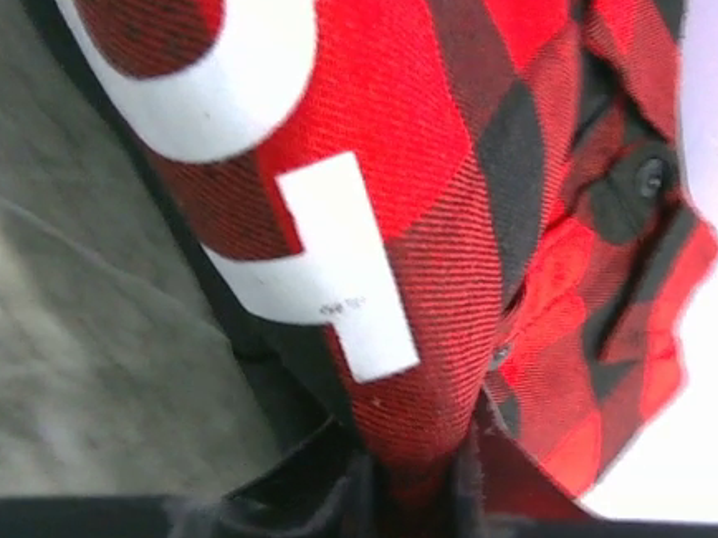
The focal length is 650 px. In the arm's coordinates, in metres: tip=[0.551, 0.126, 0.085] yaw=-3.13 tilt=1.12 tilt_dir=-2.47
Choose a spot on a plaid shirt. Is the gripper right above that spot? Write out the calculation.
Plaid shirt: pixel (497, 73)
Going straight down, the gripper lands at: (255, 340)
Gap right in the image ≈ -0.004 m
Gap up in the image ≈ 0.067 m
Image right, in the arm's axes = (cos(yaw), sin(yaw)) = (cos(-3.13), sin(-3.13)) = (-1.000, -0.012)
Image up, in the arm's axes = (-sin(yaw), cos(yaw)) = (0.012, -1.000)
Move = gap right × image right + gap up × image up = -0.004 × (-1.000, -0.012) + 0.067 × (0.012, -1.000) = (0.005, -0.067) m
New position = tip + move = (0.551, 0.126) + (0.005, -0.067) = (0.556, 0.059) m
Length of the move = √(0.005² + (-0.067)²) = 0.067 m
Lined up (within 0.02 m)? 0.067 ≥ 0.02, so no
